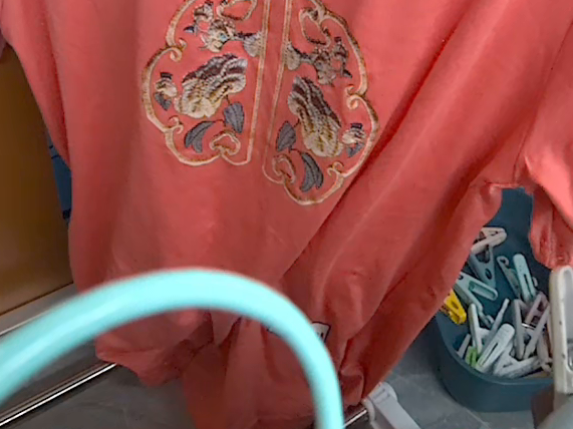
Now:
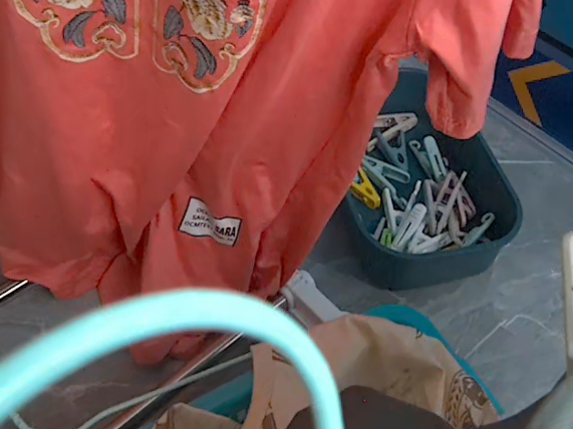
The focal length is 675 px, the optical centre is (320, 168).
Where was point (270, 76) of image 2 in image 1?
[375, 194]
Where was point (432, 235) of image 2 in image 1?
[519, 358]
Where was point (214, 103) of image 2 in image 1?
[316, 215]
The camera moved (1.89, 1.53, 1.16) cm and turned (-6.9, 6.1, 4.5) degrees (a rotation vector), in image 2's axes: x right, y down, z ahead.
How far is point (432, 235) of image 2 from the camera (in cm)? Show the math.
Same point in image 1: (519, 358)
Lens distortion: small, but non-square pixels can throw off triangulation
Depth by eye ≈ 66.7 cm
